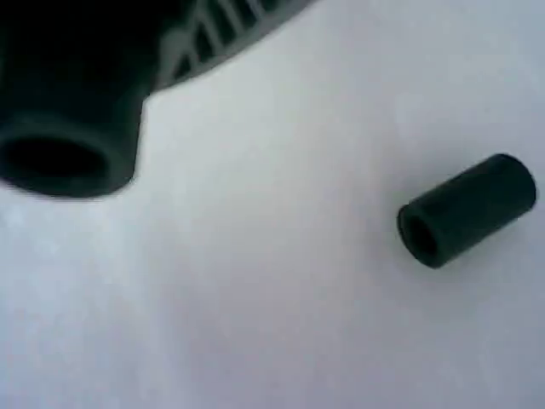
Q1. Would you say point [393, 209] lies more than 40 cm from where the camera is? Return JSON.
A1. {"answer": false}

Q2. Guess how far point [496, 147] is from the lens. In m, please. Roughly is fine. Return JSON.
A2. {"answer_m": 0.20}

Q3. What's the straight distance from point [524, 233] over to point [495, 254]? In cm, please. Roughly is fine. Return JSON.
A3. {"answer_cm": 2}

